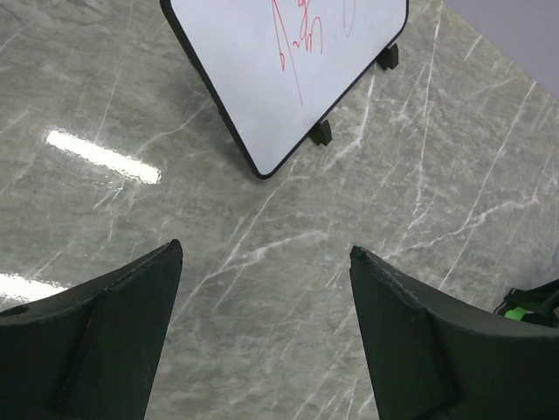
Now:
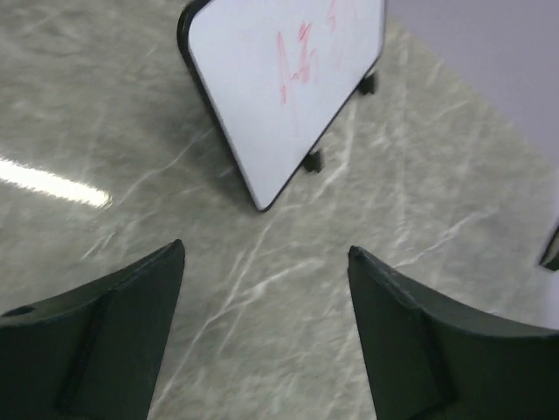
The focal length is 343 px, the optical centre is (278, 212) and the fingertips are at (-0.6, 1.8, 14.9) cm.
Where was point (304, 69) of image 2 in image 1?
[305, 37]
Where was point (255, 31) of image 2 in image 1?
out of view
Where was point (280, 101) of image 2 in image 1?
[279, 69]
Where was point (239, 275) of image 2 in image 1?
[240, 238]
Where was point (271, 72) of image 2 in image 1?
[265, 37]
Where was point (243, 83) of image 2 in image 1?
[232, 46]
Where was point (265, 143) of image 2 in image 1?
[261, 109]
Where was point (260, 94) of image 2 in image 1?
[254, 59]
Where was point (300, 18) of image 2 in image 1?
out of view
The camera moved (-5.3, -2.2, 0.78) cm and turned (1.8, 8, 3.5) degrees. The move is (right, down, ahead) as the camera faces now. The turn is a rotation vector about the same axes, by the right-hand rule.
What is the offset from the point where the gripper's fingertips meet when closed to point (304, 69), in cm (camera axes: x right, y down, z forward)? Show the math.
Match in image 1: (305, 37)
Lens distortion: small
Corrected for the turn = (305, 37) rotated by (-1.8, -8, -3.5) degrees = (247, 50)
Disparity in x = 247 - 304 = -57 px
Pixels from centre = 247 - 278 = -31 px
Depth = (focal length * move right - pixels from centre * move ahead) / disparity = (343 * (-5.3) - (-31) * 0.78) / (-57) = (-1817.9 - (-24.18)) / (-57) = -1793.72 / (-57) = 31.5 cm
Right of the camera = (x - centre x) * depth / focal length = (304 - 278) * 31.5 / 343 = 2.4 cm
Down from the camera = (y - centre y) * depth / focal length = (69 - 212) * 31.5 / 343 = -13.1 cm
From the fingertips = (right, down, depth) - fingertips = (2.4, -13.1, 31.5) - (-0.6, 1.8, 14.9) = (3.0, -14.9, 16.6) cm
Is that point where the fingertips would close? no
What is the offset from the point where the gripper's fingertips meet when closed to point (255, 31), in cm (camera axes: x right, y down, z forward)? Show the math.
Match in image 1: out of view, so can't triangulate
Depth: about 24.4 cm
Right of the camera = (x - centre x) * depth / focal length = (255 - 278) * 24.4 / 343 = -1.6 cm
Down from the camera = (y - centre y) * depth / focal length = (31 - 212) * 24.4 / 343 = -12.9 cm
From the fingertips = (right, down, depth) - fingertips = (-1.6, -12.9, 24.4) - (-0.6, 1.8, 14.9) = (-1.0, -14.7, 9.5) cm
Is that point where the fingertips would close? no
